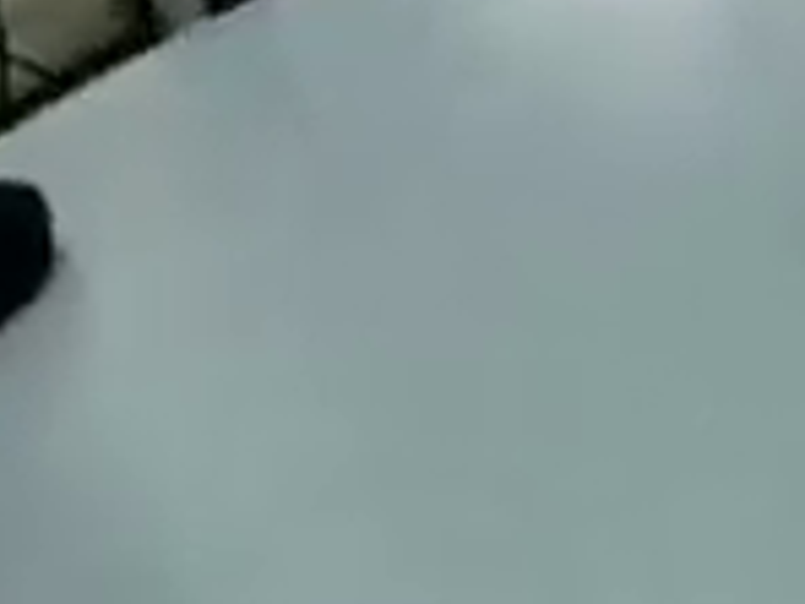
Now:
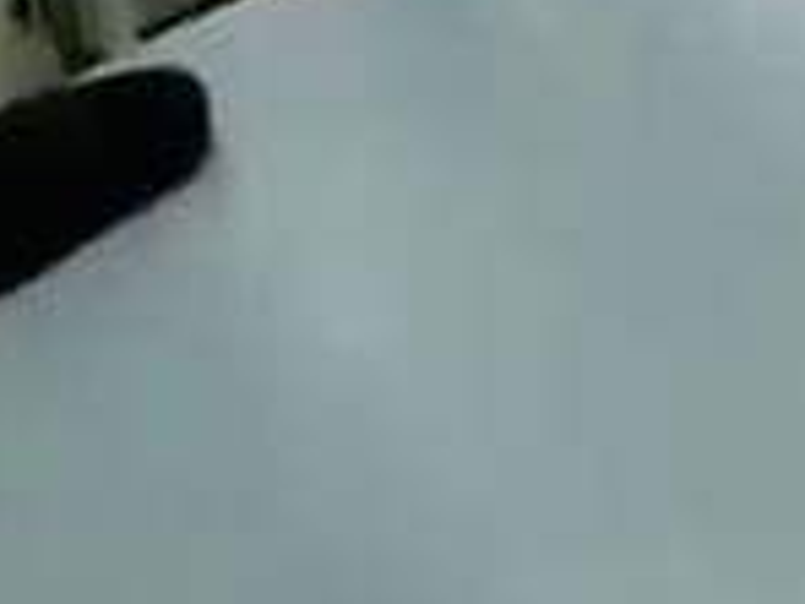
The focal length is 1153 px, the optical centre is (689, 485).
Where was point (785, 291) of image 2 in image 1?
[670, 333]
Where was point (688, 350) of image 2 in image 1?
[583, 405]
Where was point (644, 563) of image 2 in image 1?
out of view
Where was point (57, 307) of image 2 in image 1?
out of view
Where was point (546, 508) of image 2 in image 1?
[472, 584]
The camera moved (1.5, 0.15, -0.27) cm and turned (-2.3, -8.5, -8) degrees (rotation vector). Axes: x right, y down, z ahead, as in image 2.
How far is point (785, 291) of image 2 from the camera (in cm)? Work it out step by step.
Same point in image 1: (670, 333)
Lens distortion: small
Corrected for the turn = (670, 333) rotated by (2.3, 8.5, 8) degrees = (867, 295)
Shift in x = 867 − 785 = 82 px
Pixels from centre = 867 − 689 = 178 px
Depth = (focal length × move right − pixels from centre × move ahead) ÷ shift = (1153 × 1.5 − 178 × (-0.27)) ÷ 82 = (1729.5 − (-48.06)) ÷ 82 = 1777.56 ÷ 82 = 21.7 cm
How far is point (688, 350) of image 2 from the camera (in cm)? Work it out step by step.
Same point in image 1: (583, 405)
Lens distortion: small
Corrected for the turn = (583, 405) rotated by (2.3, 8.5, 8) degrees = (769, 357)
Shift in x = 769 − 688 = 81 px
Pixels from centre = 769 − 689 = 80 px
Depth = (focal length × move right − pixels from centre × move ahead) ÷ shift = (1153 × 1.5 − 80 × (-0.27)) ÷ 81 = (1729.5 − (-21.6)) ÷ 81 = 1751.1 ÷ 81 = 21.6 cm
